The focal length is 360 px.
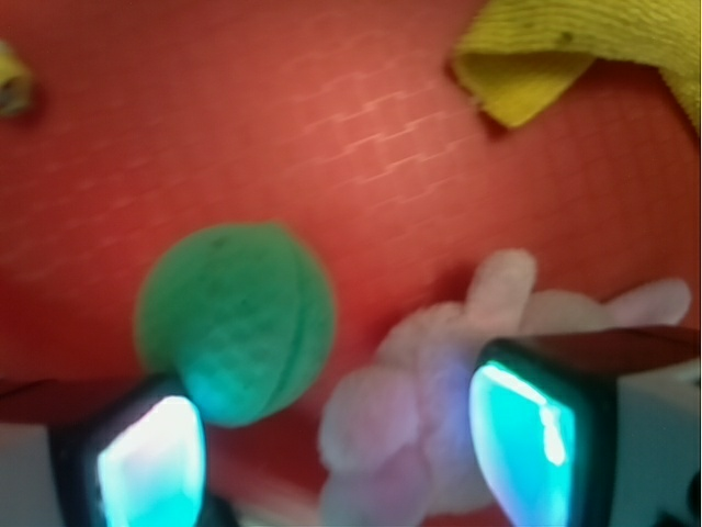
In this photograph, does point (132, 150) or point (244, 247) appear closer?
point (244, 247)

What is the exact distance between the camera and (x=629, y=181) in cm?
9.2

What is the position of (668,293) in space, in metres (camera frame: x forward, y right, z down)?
(0.086, 0.087, 0.006)

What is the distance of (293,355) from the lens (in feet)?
0.22

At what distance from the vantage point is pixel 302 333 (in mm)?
68

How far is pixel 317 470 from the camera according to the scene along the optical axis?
9.6 centimetres

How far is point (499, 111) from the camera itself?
8.6 centimetres

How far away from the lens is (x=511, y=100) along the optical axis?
0.08 m

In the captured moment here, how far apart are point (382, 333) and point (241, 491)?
0.189 feet

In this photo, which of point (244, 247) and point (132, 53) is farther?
point (132, 53)

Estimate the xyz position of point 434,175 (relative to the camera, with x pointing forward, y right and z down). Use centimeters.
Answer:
(9.3, 2.6, -2.4)

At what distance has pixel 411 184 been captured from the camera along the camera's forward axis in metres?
0.09

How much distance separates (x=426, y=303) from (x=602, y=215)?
0.176 feet

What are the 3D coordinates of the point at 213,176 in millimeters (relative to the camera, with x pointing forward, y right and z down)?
(93, -31, -24)

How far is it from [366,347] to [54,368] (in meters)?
0.09

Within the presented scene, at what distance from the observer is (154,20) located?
0.09 m

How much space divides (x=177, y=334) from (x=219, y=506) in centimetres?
6.0

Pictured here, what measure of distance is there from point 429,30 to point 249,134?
0.174 ft

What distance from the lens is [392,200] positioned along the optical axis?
0.306 ft

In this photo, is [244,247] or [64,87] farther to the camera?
[64,87]

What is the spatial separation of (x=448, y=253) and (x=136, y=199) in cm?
8.3
